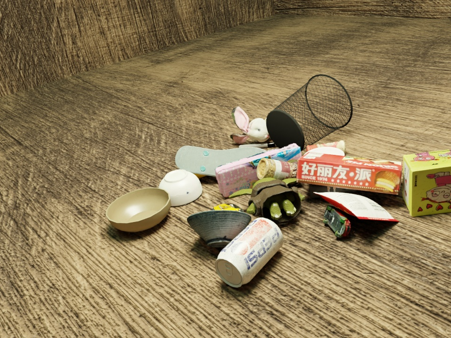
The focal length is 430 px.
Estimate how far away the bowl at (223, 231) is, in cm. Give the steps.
Endpoints: (187, 220), (251, 220)
Real size ≈ 13.5 cm
Size in the image = 251 − 187 = 64 px
Depth = focal length × real size ÷ size in the image = 430 × 13.5 ÷ 64 = 90.7 cm
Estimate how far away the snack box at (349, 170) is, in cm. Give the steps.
Endpoints: (297, 166), (400, 178)
Real size ≈ 24.6 cm
Size in the image = √((400 − 297)² + (178 − 166)²) = 104 px
Depth = focal length × real size ÷ size in the image = 430 × 24.6 ÷ 104 = 101.7 cm
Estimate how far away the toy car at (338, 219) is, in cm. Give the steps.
Endpoints: (325, 209), (348, 235)
Real size ≈ 7.3 cm
Size in the image = √((348 − 325)² + (235 − 209)²) = 35 px
Depth = focal length × real size ÷ size in the image = 430 × 7.3 ÷ 35 = 89.7 cm
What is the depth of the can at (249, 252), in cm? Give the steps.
Endpoints: (221, 279), (277, 224)
Real size ≈ 15.2 cm
Size in the image = √((277 − 221)² + (279 − 224)²) = 78 px
Depth = focal length × real size ÷ size in the image = 430 × 15.2 ÷ 78 = 83.8 cm
